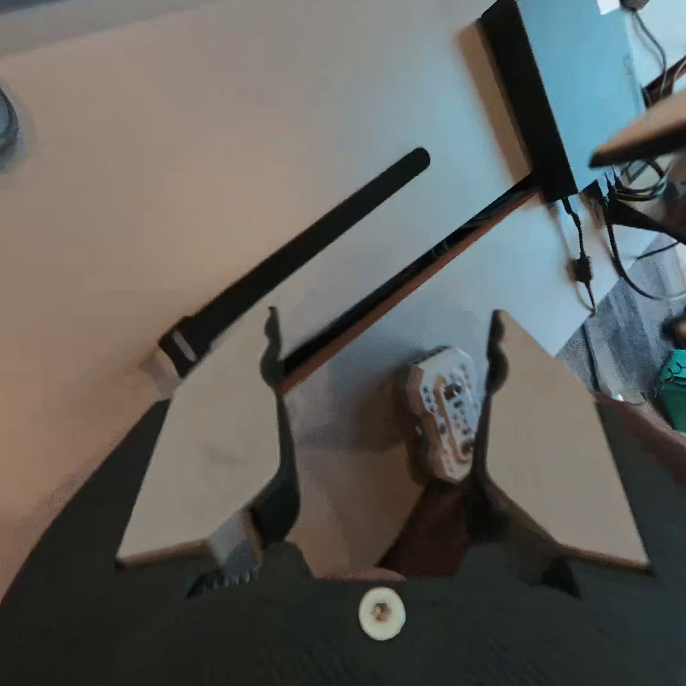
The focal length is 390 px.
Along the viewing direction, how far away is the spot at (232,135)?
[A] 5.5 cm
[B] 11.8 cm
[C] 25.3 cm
[C] 25.3 cm
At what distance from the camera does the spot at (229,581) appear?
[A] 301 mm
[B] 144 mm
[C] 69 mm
[C] 69 mm
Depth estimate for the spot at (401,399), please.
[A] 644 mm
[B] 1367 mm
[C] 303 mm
[C] 303 mm
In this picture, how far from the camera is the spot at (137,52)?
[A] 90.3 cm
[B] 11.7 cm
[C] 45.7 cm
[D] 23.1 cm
[D] 23.1 cm
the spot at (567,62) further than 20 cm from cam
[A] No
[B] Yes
[B] Yes
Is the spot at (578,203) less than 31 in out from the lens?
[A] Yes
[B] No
[A] Yes
